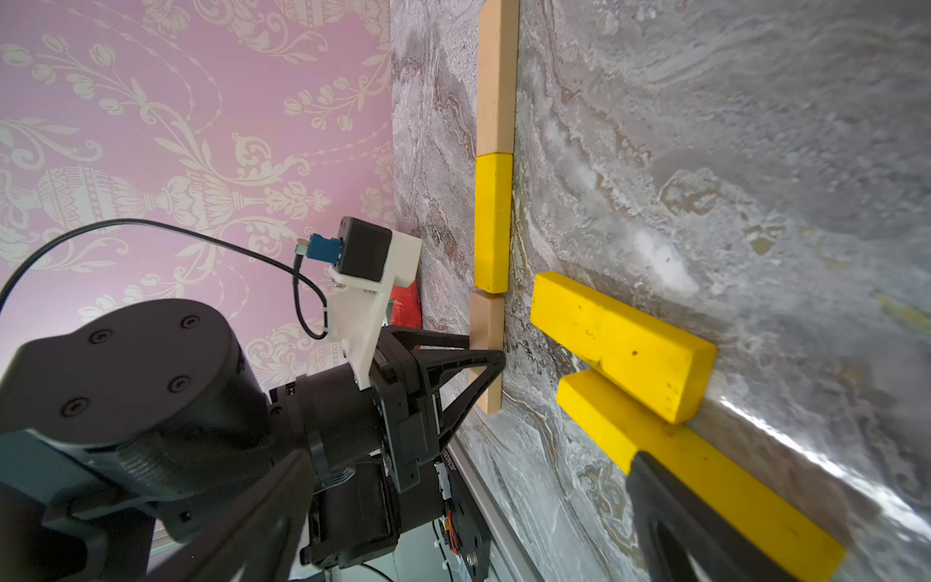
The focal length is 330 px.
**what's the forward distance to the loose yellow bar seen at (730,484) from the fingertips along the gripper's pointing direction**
Roughly 0.3 inches ahead of the tips.

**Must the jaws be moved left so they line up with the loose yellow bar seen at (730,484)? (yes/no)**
no

